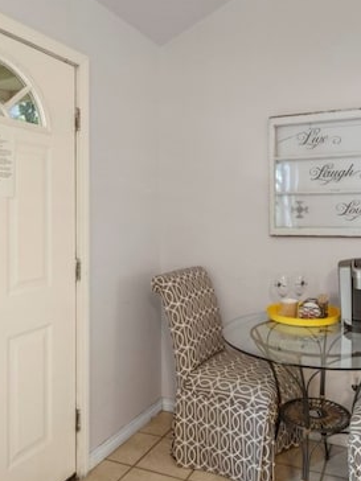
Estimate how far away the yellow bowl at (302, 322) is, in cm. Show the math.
Edge pixels: (266, 313), (340, 317)
Actual span ~ 35.9 cm
Span in pixels = sqrt((340 - 266)**2 + (317 - 313)**2) = 74 px
Focal length ~ 450 px
Depth = focal length * actual span / span in pixels = 450 * 35.9 / 74 = 218.3 cm
